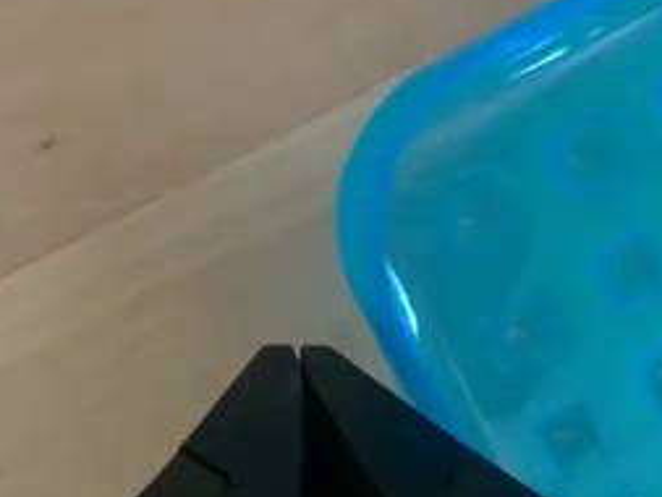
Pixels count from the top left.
Is the point at <234, 304> less than 0.08 m out from the lens? True or false? False.
Please compute the straight-line distance between the point at <414, 215> and the point at <378, 168>. Report lengths in metres. 0.008 m.
Find out if the point at <482, 351> is farther than 0.3 m from the camera
True or false? False.
how far away is the point at <414, 215> from the camera in this shot
Report lengths in metres. 0.124 m.
The point at <331, 286> from the point at <24, 163>, distance in metres? 0.047 m.
The point at <331, 286> — depth in metres? 0.124 m.
i need the depth for the point at <24, 163>
Report lengths in metres. 0.114 m.
